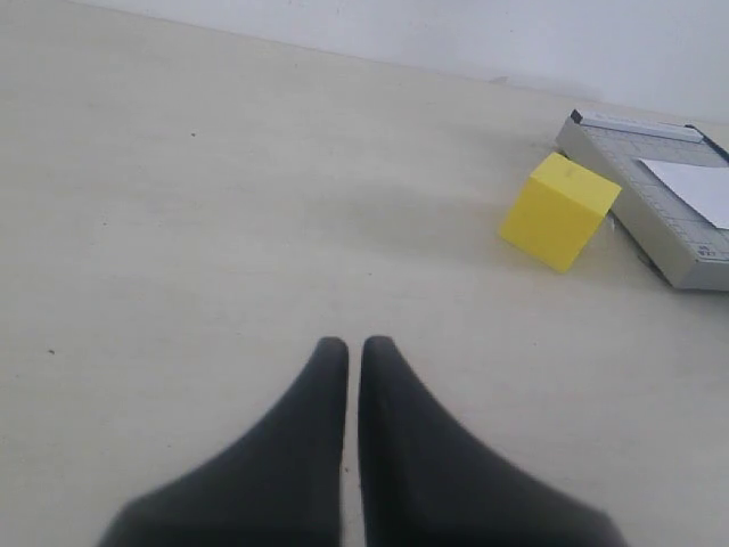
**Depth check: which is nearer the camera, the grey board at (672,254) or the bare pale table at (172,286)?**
The bare pale table.

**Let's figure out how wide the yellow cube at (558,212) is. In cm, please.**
6.1 cm.

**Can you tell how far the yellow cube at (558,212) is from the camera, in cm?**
41.5 cm.

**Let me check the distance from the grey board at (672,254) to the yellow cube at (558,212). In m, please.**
0.119 m.

